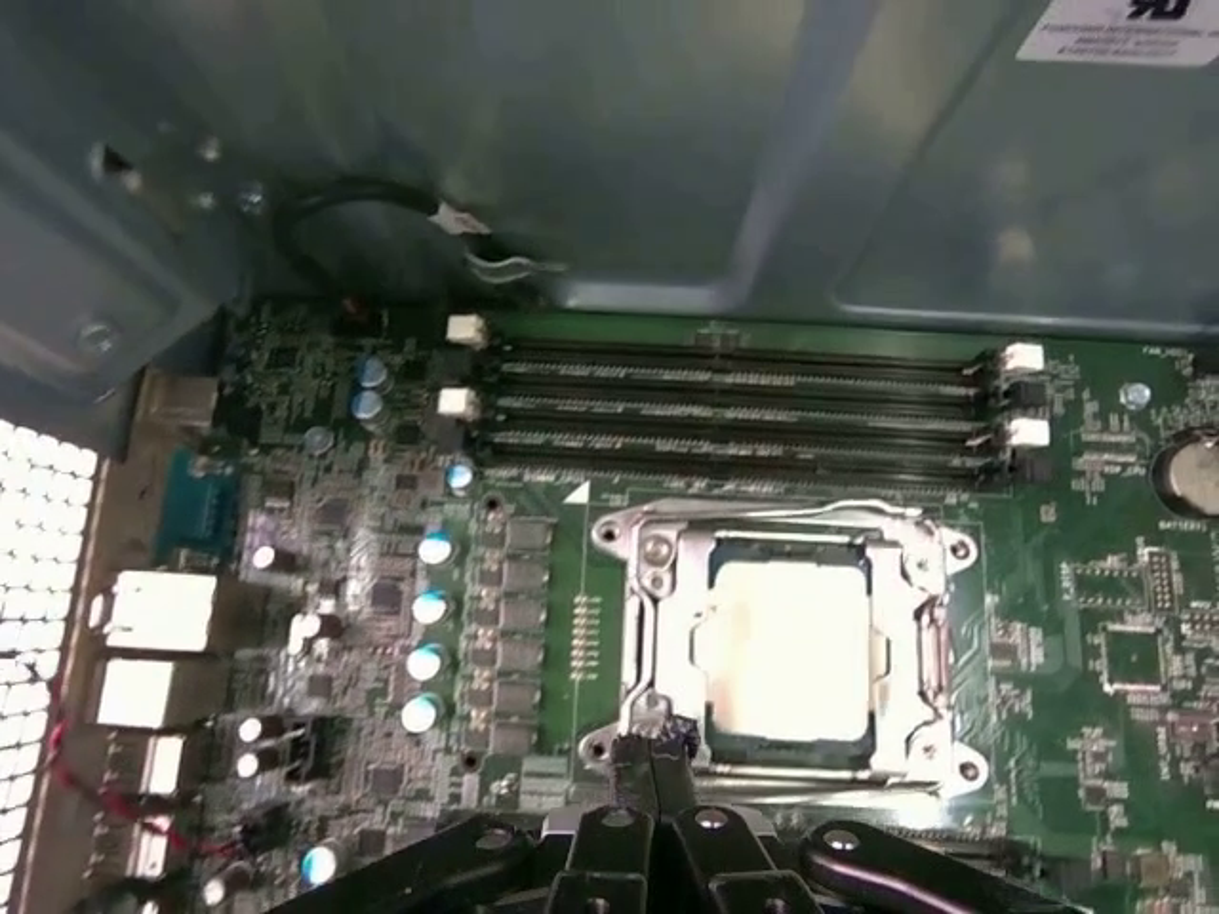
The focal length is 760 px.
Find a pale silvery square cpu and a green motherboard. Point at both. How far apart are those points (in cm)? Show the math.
Pale silvery square cpu: at (793, 654), depth ≈ 19.1 cm
Green motherboard: at (1124, 631), depth ≈ 20.0 cm
Gap across the image ≈ 9.2 cm
Depth gap = 20.0 - 19.1 = 0.9 cm
Total distance = sqrt(gap across the image^2 + depth gap^2) = sqrt(9.2^2 + 0.9^2) = 9.2 cm
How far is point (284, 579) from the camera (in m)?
0.202
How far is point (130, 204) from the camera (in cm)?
13.5
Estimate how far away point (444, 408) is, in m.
0.194
